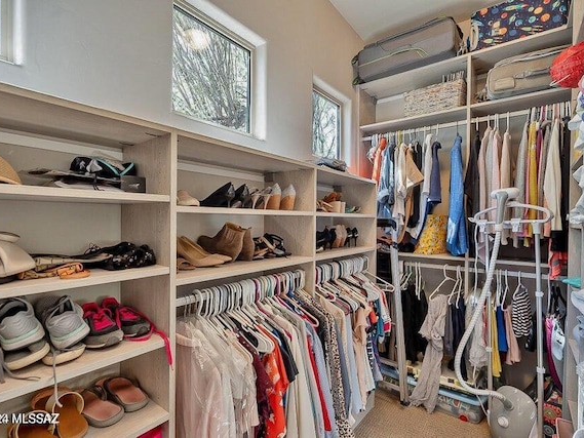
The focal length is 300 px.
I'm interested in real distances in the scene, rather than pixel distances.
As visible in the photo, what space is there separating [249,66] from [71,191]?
4.64 ft

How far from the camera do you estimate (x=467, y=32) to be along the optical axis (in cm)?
256

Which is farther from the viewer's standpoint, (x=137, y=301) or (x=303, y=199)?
(x=303, y=199)

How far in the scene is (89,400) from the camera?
1080 mm

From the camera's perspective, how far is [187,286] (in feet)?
4.85

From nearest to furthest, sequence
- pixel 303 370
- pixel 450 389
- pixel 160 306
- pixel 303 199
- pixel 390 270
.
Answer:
1. pixel 160 306
2. pixel 303 370
3. pixel 303 199
4. pixel 450 389
5. pixel 390 270

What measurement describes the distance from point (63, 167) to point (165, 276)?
1.80 ft

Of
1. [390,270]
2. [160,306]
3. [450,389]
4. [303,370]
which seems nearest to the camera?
[160,306]

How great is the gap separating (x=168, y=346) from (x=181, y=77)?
1285mm

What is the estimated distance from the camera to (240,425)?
1144 millimetres

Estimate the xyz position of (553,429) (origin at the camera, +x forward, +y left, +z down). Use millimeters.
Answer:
(1748, -1534, 1233)

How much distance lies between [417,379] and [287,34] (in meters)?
2.67

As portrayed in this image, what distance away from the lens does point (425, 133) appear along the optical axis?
105 inches

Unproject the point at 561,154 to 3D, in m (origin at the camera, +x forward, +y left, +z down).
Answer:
(1.85, -1.67, -0.40)

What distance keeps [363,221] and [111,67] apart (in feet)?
5.99

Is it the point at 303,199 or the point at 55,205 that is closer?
the point at 55,205

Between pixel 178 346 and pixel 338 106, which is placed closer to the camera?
pixel 178 346

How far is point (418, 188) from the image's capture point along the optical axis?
2438 millimetres

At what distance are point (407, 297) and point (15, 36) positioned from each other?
268 cm

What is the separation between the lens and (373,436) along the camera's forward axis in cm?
196

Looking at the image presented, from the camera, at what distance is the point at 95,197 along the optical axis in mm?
921

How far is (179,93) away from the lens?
5.12 ft

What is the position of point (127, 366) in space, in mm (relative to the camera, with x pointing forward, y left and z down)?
(1236, 658, 593)
